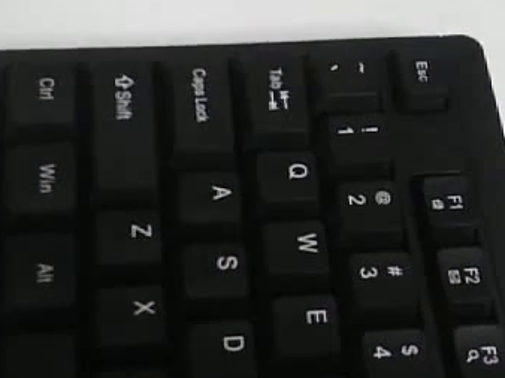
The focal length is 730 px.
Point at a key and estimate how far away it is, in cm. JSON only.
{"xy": [123, 100], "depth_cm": 17.9}
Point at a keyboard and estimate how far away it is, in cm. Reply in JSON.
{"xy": [174, 233], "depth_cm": 16.9}
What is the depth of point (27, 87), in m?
0.18
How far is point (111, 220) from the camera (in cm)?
16.7
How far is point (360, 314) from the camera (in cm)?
16.3
